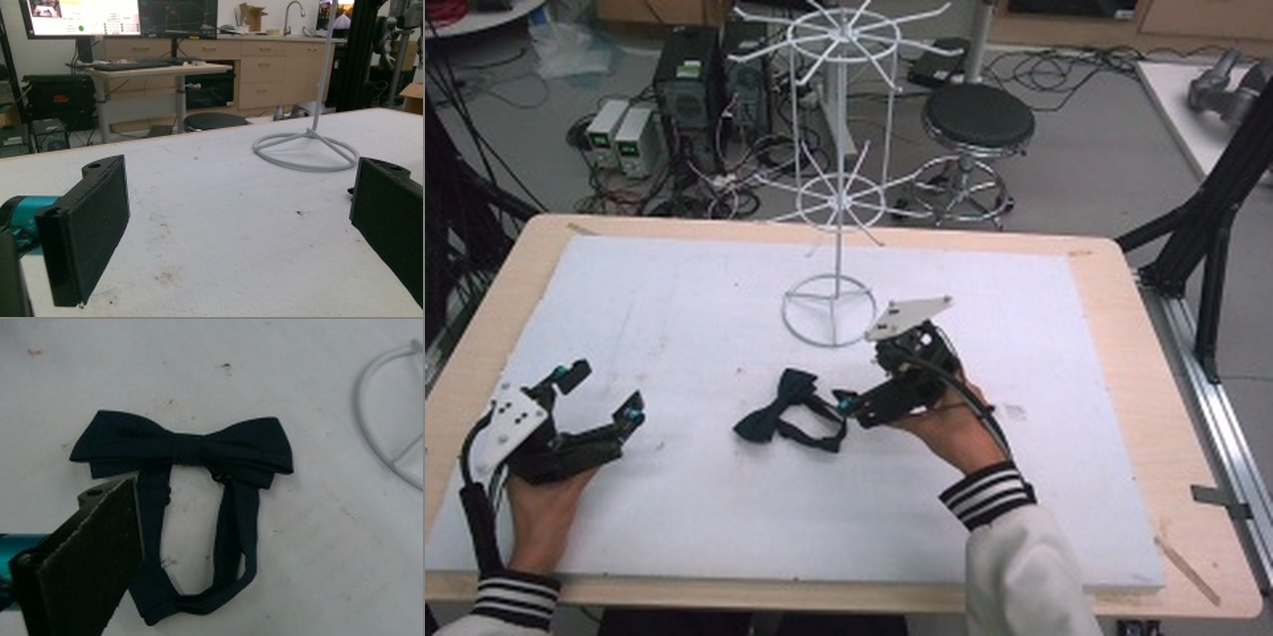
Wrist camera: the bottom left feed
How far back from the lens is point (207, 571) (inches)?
It's 7.4 inches away.
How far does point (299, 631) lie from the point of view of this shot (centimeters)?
Estimated at 17.0 centimeters.
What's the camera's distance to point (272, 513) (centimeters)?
I'd say 20.3 centimeters.
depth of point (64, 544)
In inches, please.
I'd say 2.7 inches.
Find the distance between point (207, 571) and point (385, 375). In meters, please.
Somewhere around 0.189 meters.
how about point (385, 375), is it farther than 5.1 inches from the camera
Yes
